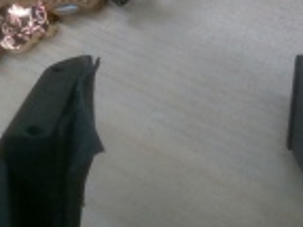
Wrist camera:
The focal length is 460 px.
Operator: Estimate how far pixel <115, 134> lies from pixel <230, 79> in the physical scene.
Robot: roughly 1.4 inches
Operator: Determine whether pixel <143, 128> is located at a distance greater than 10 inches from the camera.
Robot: no
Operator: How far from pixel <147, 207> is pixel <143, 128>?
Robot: roughly 0.8 inches
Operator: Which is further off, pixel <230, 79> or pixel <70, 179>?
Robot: pixel <230, 79>
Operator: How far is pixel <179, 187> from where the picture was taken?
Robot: roughly 4.8 inches
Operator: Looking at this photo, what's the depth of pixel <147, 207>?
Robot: roughly 4.9 inches
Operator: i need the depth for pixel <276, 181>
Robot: roughly 4.6 inches
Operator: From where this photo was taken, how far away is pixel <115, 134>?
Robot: roughly 5.1 inches
